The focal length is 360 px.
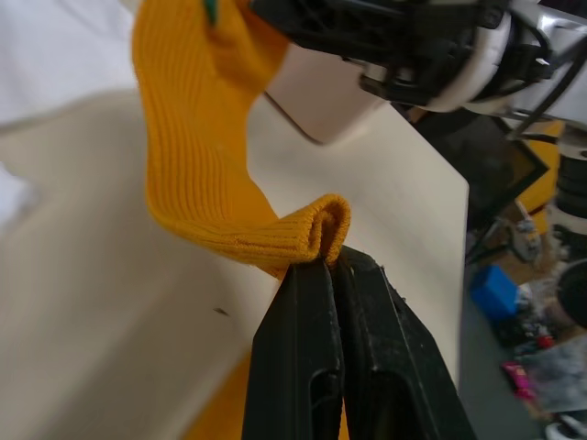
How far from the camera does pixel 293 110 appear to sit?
33.8 cm

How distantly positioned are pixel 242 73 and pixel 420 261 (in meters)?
0.286

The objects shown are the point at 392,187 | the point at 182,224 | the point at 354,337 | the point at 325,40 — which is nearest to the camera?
the point at 354,337

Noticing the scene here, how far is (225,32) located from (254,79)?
0.025 meters

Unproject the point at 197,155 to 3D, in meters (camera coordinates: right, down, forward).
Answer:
(-0.030, -0.021, 0.117)

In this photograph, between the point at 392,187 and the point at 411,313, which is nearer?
the point at 411,313

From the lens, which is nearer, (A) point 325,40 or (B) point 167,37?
(B) point 167,37

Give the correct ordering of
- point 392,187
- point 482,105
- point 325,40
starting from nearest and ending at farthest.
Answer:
point 325,40 → point 482,105 → point 392,187

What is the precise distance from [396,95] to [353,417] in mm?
164

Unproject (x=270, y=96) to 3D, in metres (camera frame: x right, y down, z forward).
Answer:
(-0.020, -0.117, 0.346)

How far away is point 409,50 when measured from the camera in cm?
16.3

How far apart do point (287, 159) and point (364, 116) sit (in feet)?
0.273

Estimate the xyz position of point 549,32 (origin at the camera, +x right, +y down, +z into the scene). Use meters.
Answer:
(0.128, -0.092, 0.175)

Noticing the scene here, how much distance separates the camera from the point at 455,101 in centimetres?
17.7

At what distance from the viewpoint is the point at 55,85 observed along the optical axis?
0.194 metres

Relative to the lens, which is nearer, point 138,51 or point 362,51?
point 138,51

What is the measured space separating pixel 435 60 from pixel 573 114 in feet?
0.312

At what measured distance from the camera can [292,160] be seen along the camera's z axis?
1.031ft

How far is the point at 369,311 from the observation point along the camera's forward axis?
6.5 centimetres

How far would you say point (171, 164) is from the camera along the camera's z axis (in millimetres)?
106

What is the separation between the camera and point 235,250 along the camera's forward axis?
0.278 ft

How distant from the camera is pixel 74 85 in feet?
0.664

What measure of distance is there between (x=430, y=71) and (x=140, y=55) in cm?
12.6
